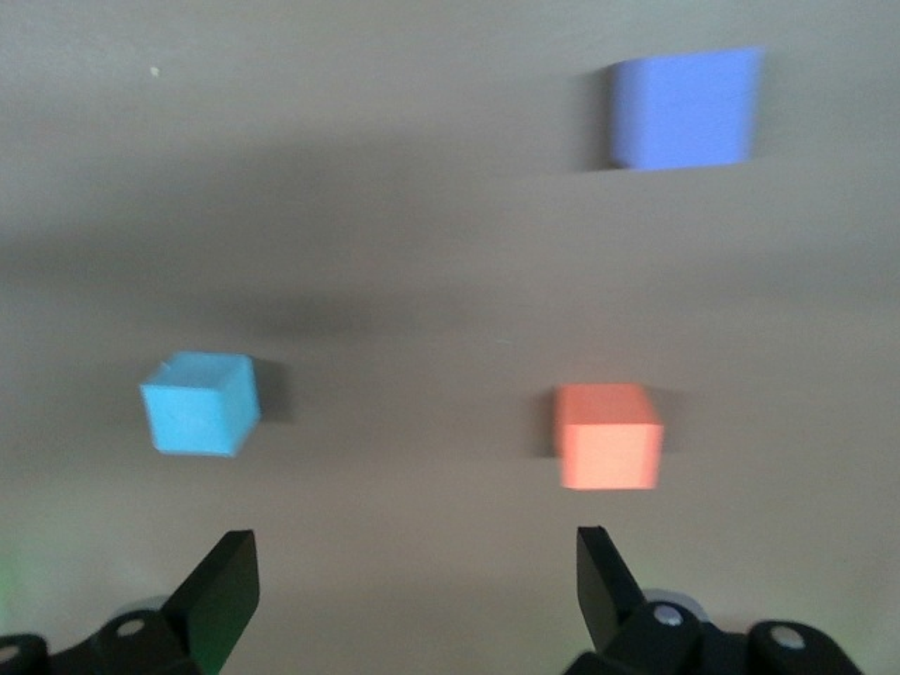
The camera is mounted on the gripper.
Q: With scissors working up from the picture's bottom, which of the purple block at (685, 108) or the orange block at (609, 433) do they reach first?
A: the orange block
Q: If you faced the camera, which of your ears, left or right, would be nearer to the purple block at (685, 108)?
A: left
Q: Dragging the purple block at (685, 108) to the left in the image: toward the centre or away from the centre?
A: toward the centre
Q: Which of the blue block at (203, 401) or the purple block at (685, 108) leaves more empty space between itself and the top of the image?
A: the blue block
